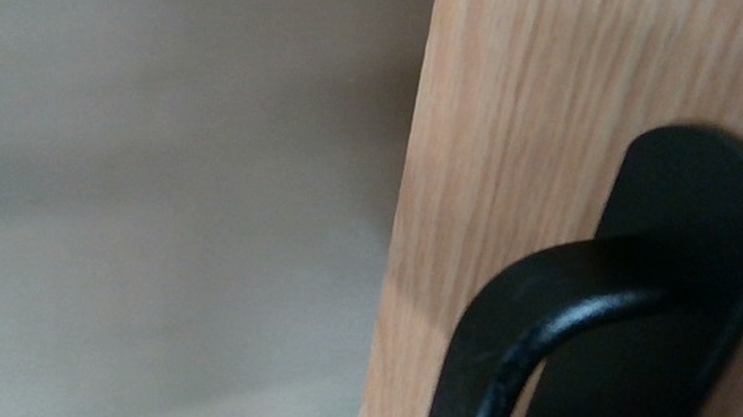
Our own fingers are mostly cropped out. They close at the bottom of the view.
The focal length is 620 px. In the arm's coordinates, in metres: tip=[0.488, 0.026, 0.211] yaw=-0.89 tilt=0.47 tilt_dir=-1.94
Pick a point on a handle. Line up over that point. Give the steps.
Handle: at (573, 367)
Going straight down, the gripper lands at: (172, 97)
Offset right in the picture ~ 0.066 m
Offset up in the picture ~ 0.032 m (as if seen from straight overhead; perspective puts the point's pixel below the landing spot)
Picture right, in the arm's axes = (cos(yaw), sin(yaw)) = (cos(-0.89), sin(-0.89)) = (0.629, -0.777)
Picture up, in the arm's axes = (-sin(yaw), cos(yaw)) = (0.777, 0.629)
Move = offset right * picture right + offset up * picture up = 0.066 * (0.629, -0.777) + 0.032 * (0.777, 0.629) = (0.066, -0.031) m
New position = tip + move = (0.488, 0.026) + (0.066, -0.031) = (0.554, -0.005) m
Length of the move = sqrt(0.066**2 + (-0.031)**2) = 0.073 m
Lined up already (within 0.02 m)? 0.073 >= 0.02, so no
